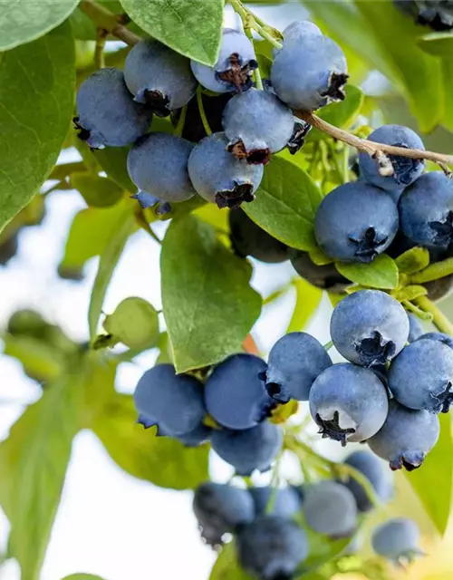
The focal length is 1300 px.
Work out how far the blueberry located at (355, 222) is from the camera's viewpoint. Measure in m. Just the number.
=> 0.253
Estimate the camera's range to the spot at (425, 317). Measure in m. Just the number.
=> 0.258
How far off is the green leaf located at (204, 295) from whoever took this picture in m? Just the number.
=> 0.276
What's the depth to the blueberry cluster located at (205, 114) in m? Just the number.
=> 0.244
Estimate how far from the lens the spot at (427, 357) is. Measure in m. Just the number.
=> 0.238
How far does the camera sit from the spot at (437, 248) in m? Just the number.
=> 0.266
